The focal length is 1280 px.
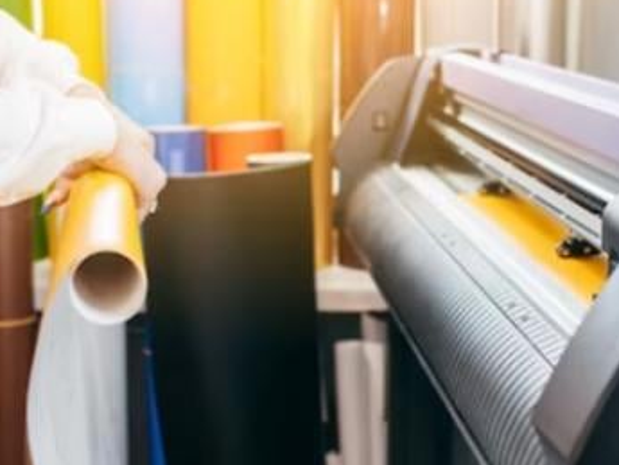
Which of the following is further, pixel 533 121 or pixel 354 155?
pixel 354 155

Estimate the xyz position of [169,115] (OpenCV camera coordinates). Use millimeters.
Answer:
(-267, -223, 2448)

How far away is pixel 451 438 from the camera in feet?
7.02

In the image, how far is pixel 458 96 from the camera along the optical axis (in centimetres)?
194

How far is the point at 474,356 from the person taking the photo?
119 cm

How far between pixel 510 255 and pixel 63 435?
55cm

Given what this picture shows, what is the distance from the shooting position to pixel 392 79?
7.05 feet

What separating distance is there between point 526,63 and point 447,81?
14 centimetres

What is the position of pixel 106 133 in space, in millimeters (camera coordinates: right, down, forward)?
(-192, -94, 1217)

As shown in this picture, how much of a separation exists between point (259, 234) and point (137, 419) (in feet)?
2.02

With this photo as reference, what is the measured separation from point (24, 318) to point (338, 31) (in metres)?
0.79

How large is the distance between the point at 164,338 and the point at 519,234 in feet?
2.51

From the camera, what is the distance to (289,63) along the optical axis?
2.42 m

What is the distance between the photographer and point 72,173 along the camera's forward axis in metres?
1.26

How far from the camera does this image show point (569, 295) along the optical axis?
48.7 inches

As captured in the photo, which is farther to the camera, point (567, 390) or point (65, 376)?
point (65, 376)

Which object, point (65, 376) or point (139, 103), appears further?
point (139, 103)

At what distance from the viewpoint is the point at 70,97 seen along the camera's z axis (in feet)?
4.14

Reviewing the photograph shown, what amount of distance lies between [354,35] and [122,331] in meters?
0.70

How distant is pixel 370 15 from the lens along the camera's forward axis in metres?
2.41

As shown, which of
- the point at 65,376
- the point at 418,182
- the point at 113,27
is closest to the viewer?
the point at 65,376

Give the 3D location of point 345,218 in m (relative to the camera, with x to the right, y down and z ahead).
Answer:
(0.06, -0.02, 2.15)

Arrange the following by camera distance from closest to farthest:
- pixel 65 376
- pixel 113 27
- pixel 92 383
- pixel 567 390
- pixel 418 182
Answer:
pixel 567 390 < pixel 65 376 < pixel 92 383 < pixel 418 182 < pixel 113 27
